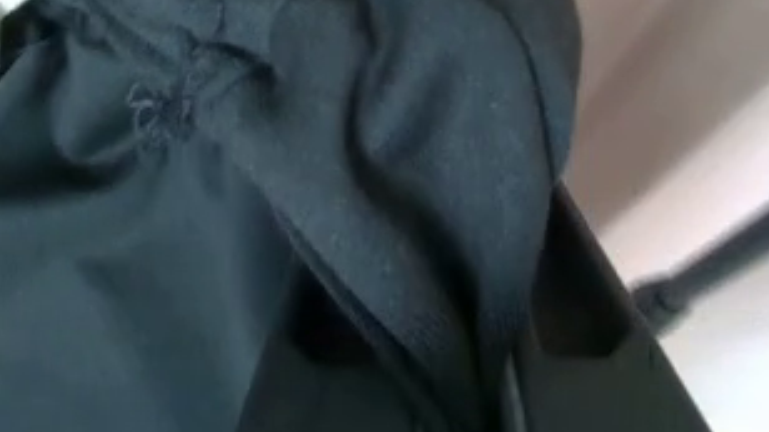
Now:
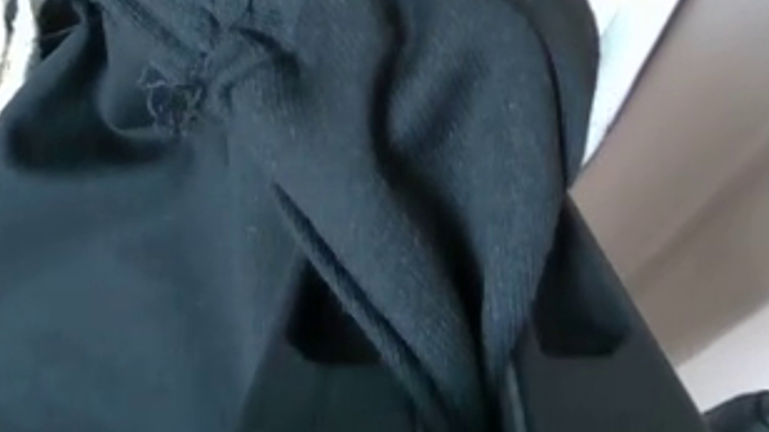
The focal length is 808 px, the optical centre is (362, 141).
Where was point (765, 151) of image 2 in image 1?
[657, 18]
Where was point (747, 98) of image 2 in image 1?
out of view
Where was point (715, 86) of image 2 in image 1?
out of view
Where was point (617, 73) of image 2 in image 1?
out of view
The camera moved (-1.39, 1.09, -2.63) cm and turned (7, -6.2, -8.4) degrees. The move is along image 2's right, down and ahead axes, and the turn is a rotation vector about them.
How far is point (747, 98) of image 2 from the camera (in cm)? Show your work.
In image 1: out of view, so can't triangulate
Depth by eye ~ 62.5 cm
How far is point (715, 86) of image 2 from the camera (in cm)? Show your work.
In image 1: out of view, so can't triangulate
Depth by eye ~ 61.4 cm
